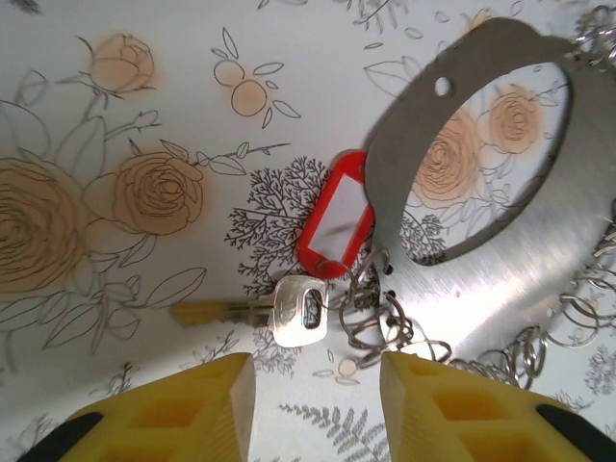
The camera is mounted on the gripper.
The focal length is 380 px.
Report the depth value at the red tag at pixel (x=336, y=215). -> approximately 136 millimetres
Estimate the camera's range to the key at pixel (x=296, y=310). -> approximately 132 millimetres
In this picture, how far from the camera is point (x=564, y=380)? -> approximately 176 millimetres
Let me know the depth of point (x=497, y=310). -> approximately 161 millimetres
